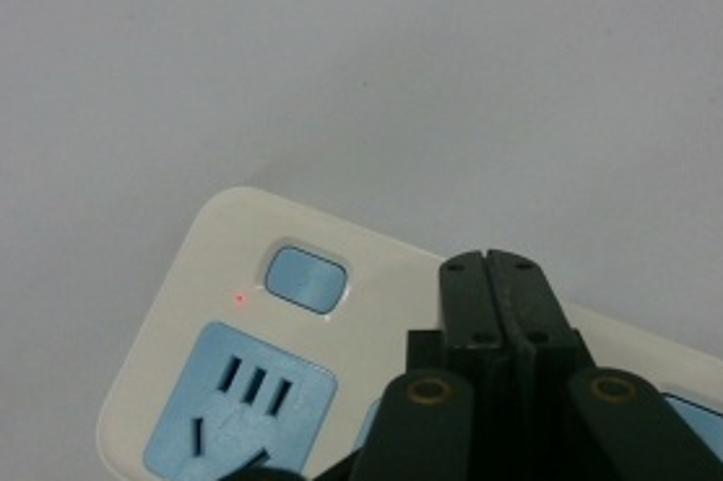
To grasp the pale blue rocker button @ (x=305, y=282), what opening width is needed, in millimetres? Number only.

11

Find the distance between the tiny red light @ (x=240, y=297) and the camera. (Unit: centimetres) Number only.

12.6

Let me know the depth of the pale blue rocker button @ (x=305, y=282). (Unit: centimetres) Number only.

12.5

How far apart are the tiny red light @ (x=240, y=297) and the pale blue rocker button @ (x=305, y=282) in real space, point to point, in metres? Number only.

0.015

